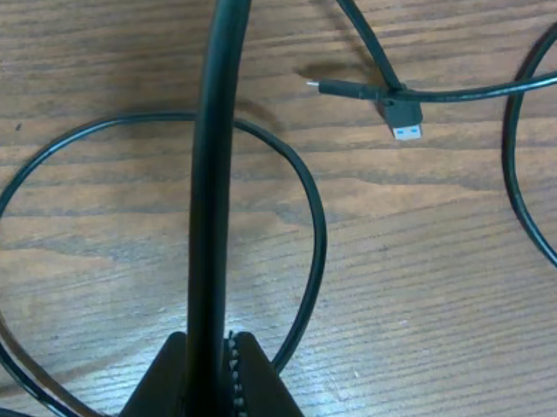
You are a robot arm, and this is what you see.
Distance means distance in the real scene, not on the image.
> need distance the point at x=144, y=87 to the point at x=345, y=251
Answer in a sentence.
The vector from the point at x=144, y=87 to the point at x=345, y=251 has a length of 12.4 centimeters.
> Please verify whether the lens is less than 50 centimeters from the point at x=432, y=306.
yes
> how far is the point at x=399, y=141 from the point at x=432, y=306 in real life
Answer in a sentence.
The segment joining the point at x=432, y=306 and the point at x=399, y=141 has a length of 8.2 centimeters.
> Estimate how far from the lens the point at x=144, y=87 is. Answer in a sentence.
The camera is separated from the point at x=144, y=87 by 21.1 centimeters.
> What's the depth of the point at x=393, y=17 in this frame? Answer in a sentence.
In this image, the depth of the point at x=393, y=17 is roughly 23.7 centimeters.
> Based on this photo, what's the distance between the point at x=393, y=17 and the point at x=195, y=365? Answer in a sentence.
The point at x=393, y=17 and the point at x=195, y=365 sit about 21.1 centimeters from each other.
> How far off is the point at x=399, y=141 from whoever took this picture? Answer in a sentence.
The point at x=399, y=141 lies at roughly 23.6 centimeters from the camera.
